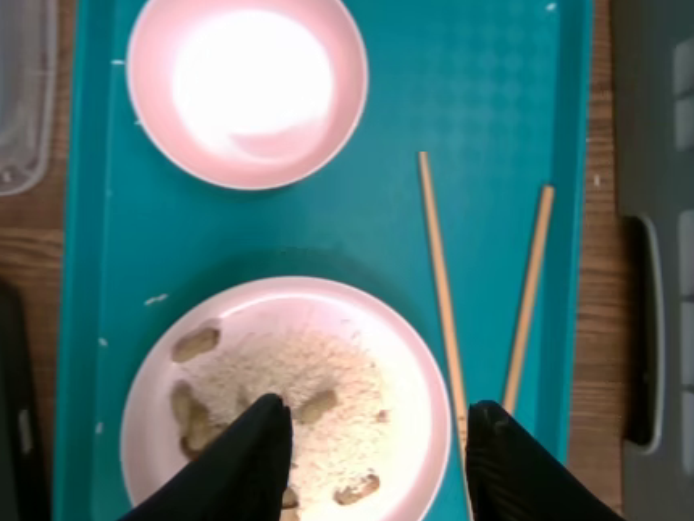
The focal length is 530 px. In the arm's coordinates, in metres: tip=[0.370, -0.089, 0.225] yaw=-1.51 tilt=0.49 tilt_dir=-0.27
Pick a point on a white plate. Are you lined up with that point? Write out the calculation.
White plate: at (291, 302)
Where the gripper would land: (314, 293)
Gap right in the picture ≈ -0.012 m
Gap up in the picture ≈ -0.006 m
Picture right, in the arm's axes = (cos(yaw), sin(yaw)) = (cos(-1.51), sin(-1.51)) = (0.061, -0.998)
Picture up, in the arm's axes = (-sin(yaw), cos(yaw)) = (0.998, 0.061)
Move = gap right × picture right + gap up × picture up = -0.012 × (0.061, -0.998) + (-0.006) × (0.998, 0.061) = (-0.007, 0.012) m
New position = tip + move = (0.370, -0.089) + (-0.007, 0.012) = (0.363, -0.077) m
Length of the move = √((-0.007)² + 0.012²) = 0.014 m
Lined up (within 0.02 m)? 0.014 < 0.02, so yes
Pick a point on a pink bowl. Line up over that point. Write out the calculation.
Pink bowl: at (247, 63)
Where the gripper would land: (314, 293)
Gap right in the picture ≈ -0.040 m
Gap up in the picture ≈ 0.132 m
Picture right, in the arm's axes = (cos(yaw), sin(yaw)) = (cos(-1.51), sin(-1.51)) = (0.061, -0.998)
Picture up, in the arm's axes = (-sin(yaw), cos(yaw)) = (0.998, 0.061)
Move = gap right × picture right + gap up × picture up = -0.040 × (0.061, -0.998) + 0.132 × (0.998, 0.061) = (0.129, 0.048) m
New position = tip + move = (0.370, -0.089) + (0.129, 0.048) = (0.499, -0.041) m
Length of the move = √(0.129² + 0.048²) = 0.138 m
Lined up to begin with (within 0.02 m)? 0.138 ≥ 0.02, so no
